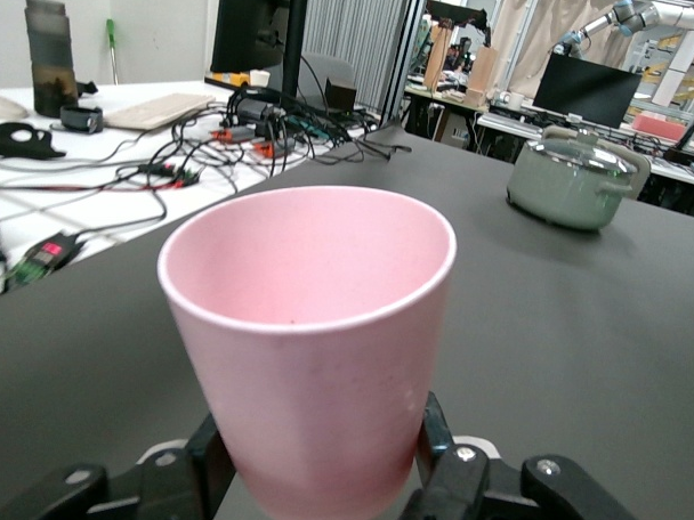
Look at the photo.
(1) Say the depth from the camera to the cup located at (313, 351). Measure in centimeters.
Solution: 7.8 centimeters
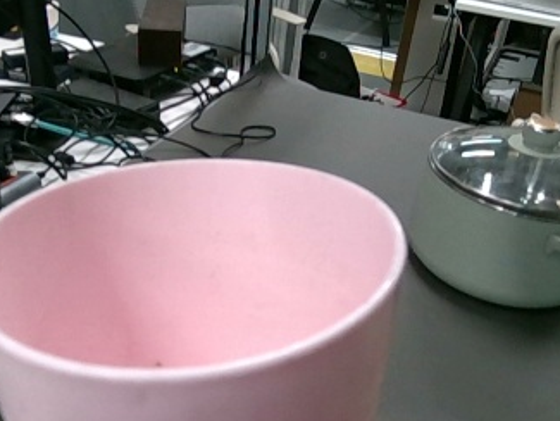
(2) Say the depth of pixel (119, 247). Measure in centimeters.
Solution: 14.0 centimeters
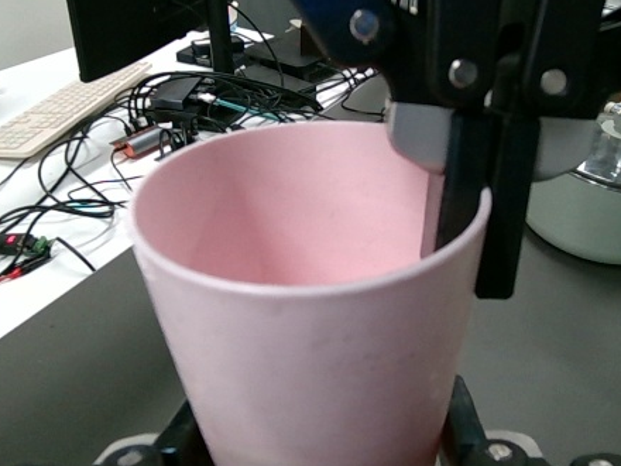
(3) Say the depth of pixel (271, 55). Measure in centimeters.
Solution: 125.0 centimeters
